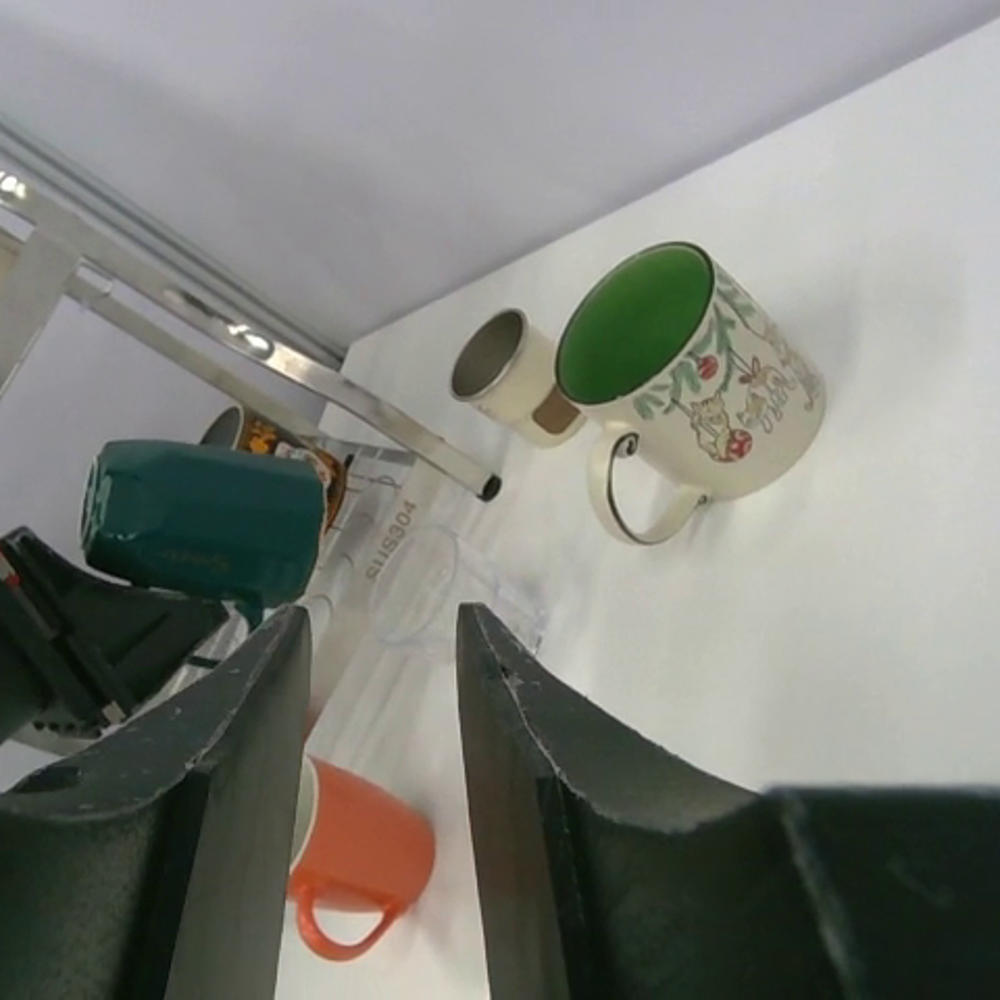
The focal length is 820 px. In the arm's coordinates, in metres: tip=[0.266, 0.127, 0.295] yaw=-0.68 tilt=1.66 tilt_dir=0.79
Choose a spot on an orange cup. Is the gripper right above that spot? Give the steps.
Orange cup: pixel (363, 853)
Going straight down, the gripper lands at: (995, 969)
Offset right in the image ~ -0.271 m
Offset up in the image ~ 0.116 m
Image right, in the arm's axes = (cos(yaw), sin(yaw)) = (cos(-0.68), sin(-0.68)) = (0.778, -0.629)
Image up, in the arm's axes = (-sin(yaw), cos(yaw)) = (0.629, 0.778)
Move = offset right * image right + offset up * image up = -0.271 * (0.778, -0.629) + 0.116 * (0.629, 0.778) = (-0.138, 0.261) m
New position = tip + move = (0.266, 0.127) + (-0.138, 0.261) = (0.128, 0.388) m
Length of the move = sqrt((-0.138)**2 + 0.261**2) = 0.295 m
Lined up (within 0.02 m)? 0.295 >= 0.02, so no
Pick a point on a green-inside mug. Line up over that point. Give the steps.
Green-inside mug: pixel (673, 359)
Going straight down, the gripper lands at: (995, 969)
Offset right in the image ~ 0.020 m, ignoring height (the point only appears left of the landing spot because of the viewpoint)
Offset up in the image ~ 0.237 m
Image right, in the arm's axes = (cos(yaw), sin(yaw)) = (cos(-0.68), sin(-0.68)) = (0.778, -0.629)
Image up, in the arm's axes = (-sin(yaw), cos(yaw)) = (0.629, 0.778)
Move = offset right * image right + offset up * image up = 0.020 * (0.778, -0.629) + 0.237 * (0.629, 0.778) = (0.165, 0.172) m
New position = tip + move = (0.266, 0.127) + (0.165, 0.172) = (0.431, 0.299) m
Length of the move = sqrt(0.165**2 + 0.172**2) = 0.238 m
Lined up before the move (within 0.02 m)? 0.238 >= 0.02, so no
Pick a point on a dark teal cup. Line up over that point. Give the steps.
Dark teal cup: pixel (190, 519)
Going straight down, the gripper lands at: (995, 969)
Offset right in the image ~ -0.190 m
Offset up in the image ~ 0.201 m
Image right, in the arm's axes = (cos(yaw), sin(yaw)) = (cos(-0.68), sin(-0.68)) = (0.778, -0.629)
Image up, in the arm's axes = (-sin(yaw), cos(yaw)) = (0.629, 0.778)
Move = offset right * image right + offset up * image up = -0.190 * (0.778, -0.629) + 0.201 * (0.629, 0.778) = (-0.021, 0.276) m
New position = tip + move = (0.266, 0.127) + (-0.021, 0.276) = (0.245, 0.403) m
Length of the move = sqrt((-0.021)**2 + 0.276**2) = 0.277 m
Lined up before the move (within 0.02 m)? 0.277 >= 0.02, so no
